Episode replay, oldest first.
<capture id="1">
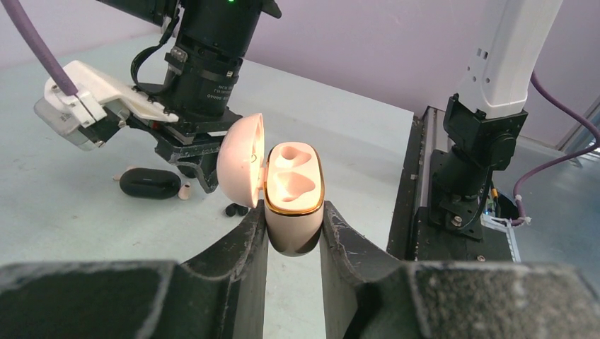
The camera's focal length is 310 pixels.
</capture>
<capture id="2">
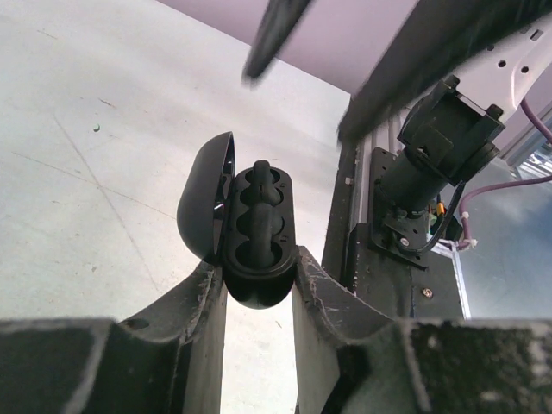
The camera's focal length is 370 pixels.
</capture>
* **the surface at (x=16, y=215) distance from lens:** 267 mm.
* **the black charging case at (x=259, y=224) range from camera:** 125 mm.
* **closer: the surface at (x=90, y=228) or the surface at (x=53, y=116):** The surface at (x=90, y=228).
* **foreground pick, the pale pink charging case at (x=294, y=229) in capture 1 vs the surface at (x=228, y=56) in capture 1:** The pale pink charging case at (x=294, y=229) in capture 1.
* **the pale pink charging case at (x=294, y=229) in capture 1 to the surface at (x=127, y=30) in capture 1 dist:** 847 mm.
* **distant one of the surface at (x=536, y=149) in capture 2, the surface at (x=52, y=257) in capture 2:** The surface at (x=536, y=149) in capture 2.
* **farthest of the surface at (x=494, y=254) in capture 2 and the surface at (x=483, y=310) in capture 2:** The surface at (x=494, y=254) in capture 2.
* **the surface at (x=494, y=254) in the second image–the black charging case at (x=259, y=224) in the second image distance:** 449 mm.
